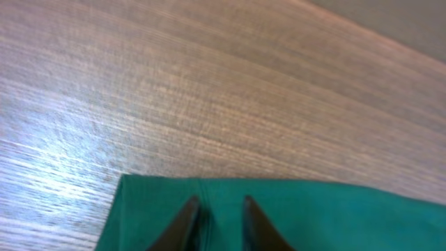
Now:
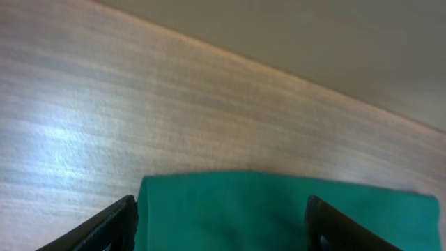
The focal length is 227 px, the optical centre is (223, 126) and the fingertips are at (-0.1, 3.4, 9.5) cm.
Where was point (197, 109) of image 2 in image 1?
[239, 64]
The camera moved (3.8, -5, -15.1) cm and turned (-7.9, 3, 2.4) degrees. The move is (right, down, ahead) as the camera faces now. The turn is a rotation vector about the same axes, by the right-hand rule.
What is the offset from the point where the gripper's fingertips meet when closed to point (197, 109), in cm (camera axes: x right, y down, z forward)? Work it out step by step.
Same point in image 1: (239, 64)
Lens distortion: small
With the camera's turn undone = (239, 64) rotated by (7.9, -3, -2.4) degrees = (224, 29)
Parallax in y = 29 − 109 = -80 px
Pixels from centre = 29 − 126 = -97 px
Depth = (focal length × move down − pixels from centre × move ahead) / parallax = (227 × (-5) − (-97) × (-15.1)) / (-80) = (-1135 − 1464.7) / (-80) = -2599.7 / (-80) = 32.5 cm
Right of the camera = (x − centre x) × depth / focal length = (197 − 223) × 32.5 / 227 = -3.7 cm
Down from the camera = (y − centre y) × depth / focal length = (109 − 126) × 32.5 / 227 = -2.4 cm
From the fingertips = (right, down, depth) − fingertips = (-3.7, -2.4, 32.5) − (-0.1, 3.4, 9.5) = (-3.6, -5.8, 23.0) cm
Is that point where the fingertips would close? no
